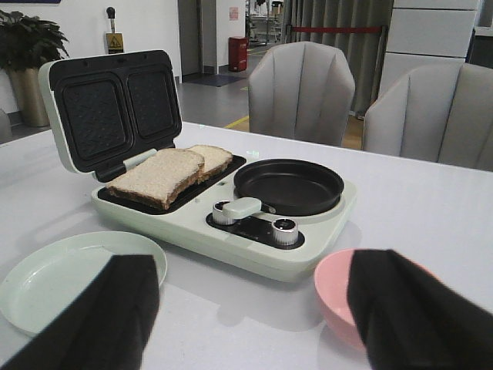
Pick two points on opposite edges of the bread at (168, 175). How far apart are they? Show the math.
True span: about 13.2 cm
Edges: (131, 199), (201, 155)
Span in pixels = sqrt((201 - 131)^2 + (199 - 155)^2) = 83 px
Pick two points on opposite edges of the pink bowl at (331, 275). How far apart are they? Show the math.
True span: about 9.5 cm
Edges: (333, 253), (342, 340)
Span in pixels = sqrt((342 - 333)^2 + (340 - 253)^2) = 87 px
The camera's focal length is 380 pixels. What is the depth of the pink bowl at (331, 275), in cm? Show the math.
Distance = focal length * true span / span in pixels = 380 * 9.5 / 87 = 41.5 cm
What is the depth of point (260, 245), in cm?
44.5
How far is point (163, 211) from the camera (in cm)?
51.2
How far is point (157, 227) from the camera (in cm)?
50.0
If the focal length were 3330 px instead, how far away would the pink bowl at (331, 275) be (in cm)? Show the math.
Distance = focal length * true span / span in pixels = 3330 * 9.5 / 87 = 363.6 cm
